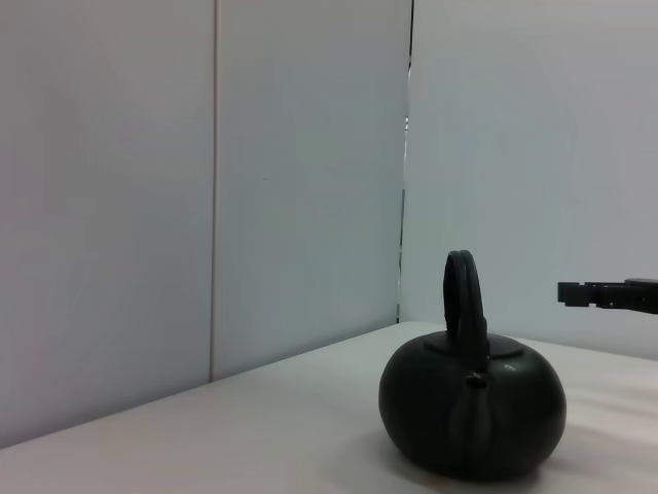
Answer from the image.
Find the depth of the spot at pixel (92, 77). 503 mm.
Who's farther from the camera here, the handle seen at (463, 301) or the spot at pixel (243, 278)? The spot at pixel (243, 278).
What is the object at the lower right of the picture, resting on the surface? It is a dark teapot or kettle.
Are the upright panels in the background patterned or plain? They are plain, with no pattern on them.
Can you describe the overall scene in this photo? A dark, rounded pot with a looped handle on top sits on a pale, flat surface. Plain light-coloured panels stand behind it and to the left, with narrow seams between them. A thin black object pokes in from the right edge.
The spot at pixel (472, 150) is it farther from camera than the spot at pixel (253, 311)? Yes.
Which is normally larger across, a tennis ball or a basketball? A basketball
